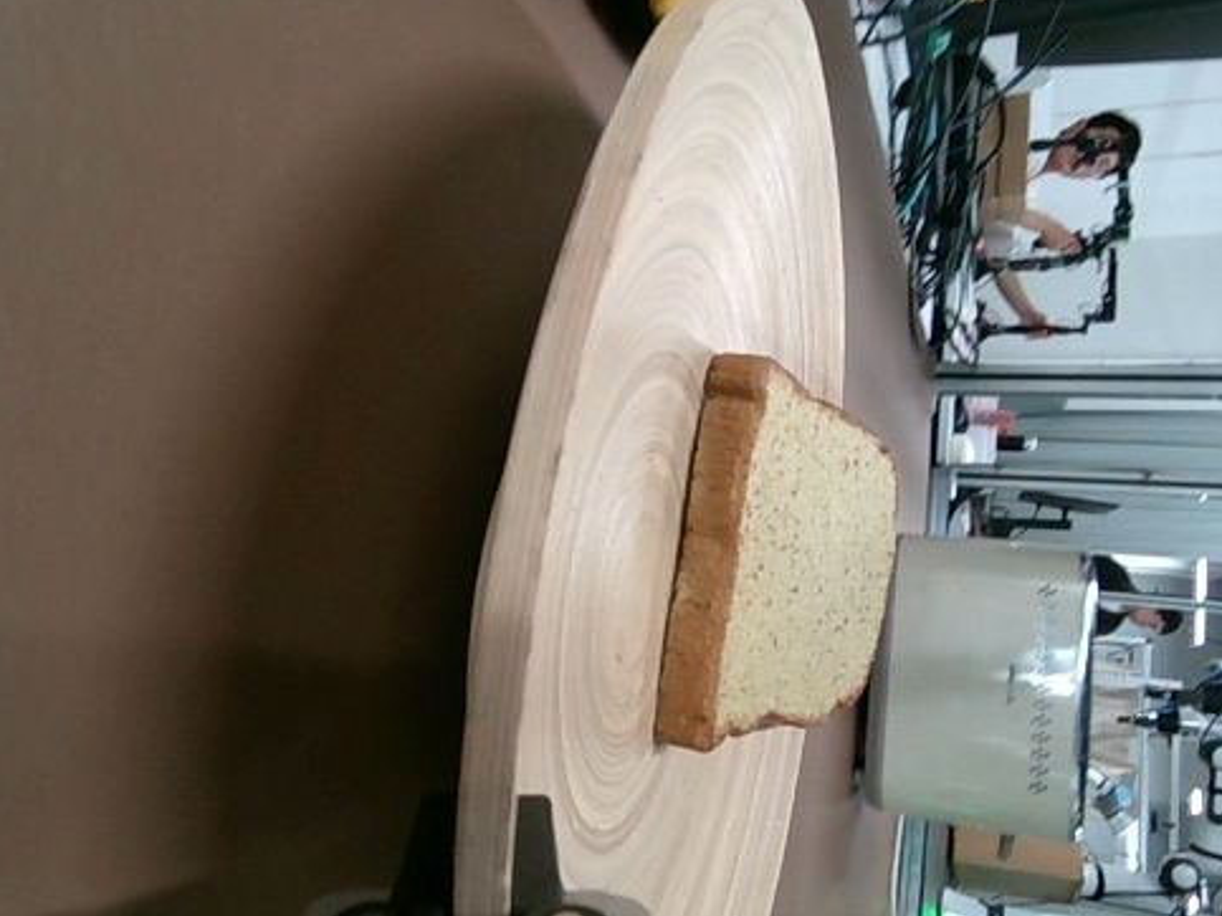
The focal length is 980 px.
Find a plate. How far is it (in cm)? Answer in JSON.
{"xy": [669, 368], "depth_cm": 25.3}
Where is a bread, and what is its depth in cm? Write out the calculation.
Location: (785, 563)
Opposite edges: (758, 730), (810, 395)
Span in the image = sqrt((810 - 758)^2 + (730 - 395)^2) = 339 px
Actual span: about 10.6 cm
Depth = focal length * actual span / span in the image = 980 * 10.6 / 339 = 30.6 cm
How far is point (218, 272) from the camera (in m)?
0.152
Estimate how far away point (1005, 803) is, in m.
0.787
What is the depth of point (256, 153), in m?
0.159
